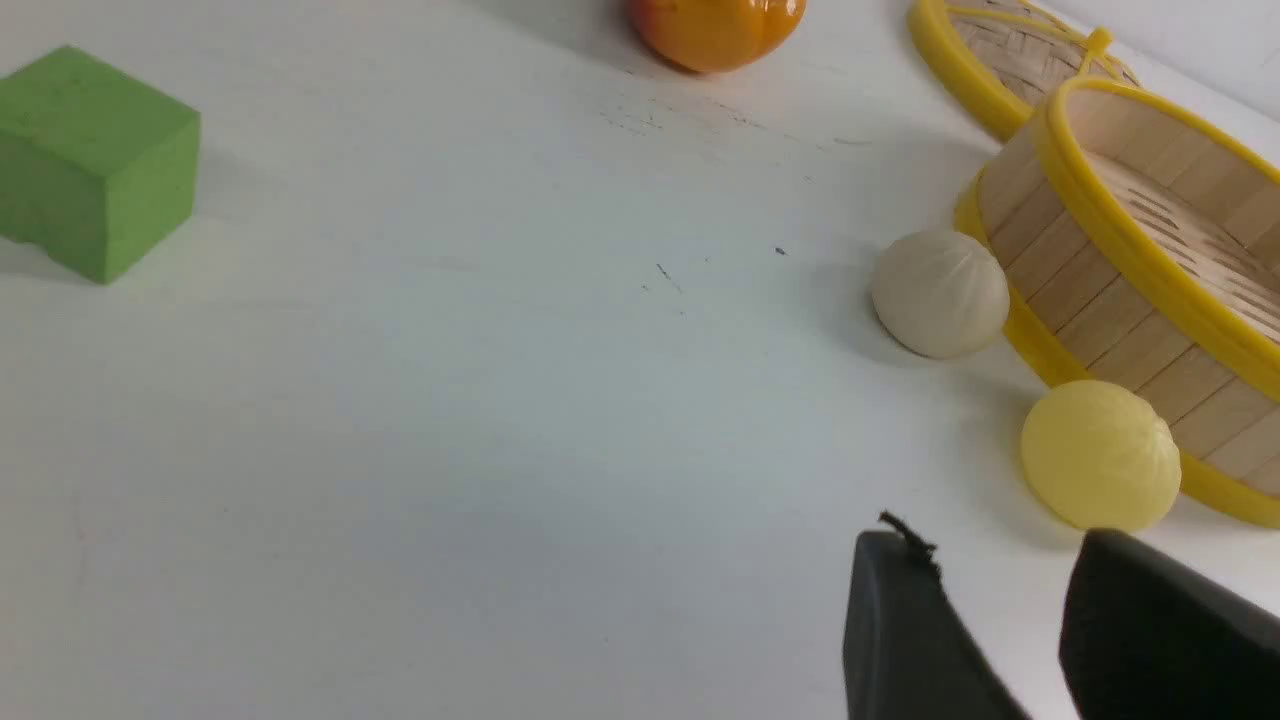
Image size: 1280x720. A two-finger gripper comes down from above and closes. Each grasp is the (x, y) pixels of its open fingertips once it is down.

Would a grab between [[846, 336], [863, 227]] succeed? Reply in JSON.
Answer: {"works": false, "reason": "slips"}

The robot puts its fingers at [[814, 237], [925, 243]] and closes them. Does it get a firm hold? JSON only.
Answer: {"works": false, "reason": "misses"}

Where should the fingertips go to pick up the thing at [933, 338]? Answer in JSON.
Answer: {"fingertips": [[842, 284], [1002, 341]]}

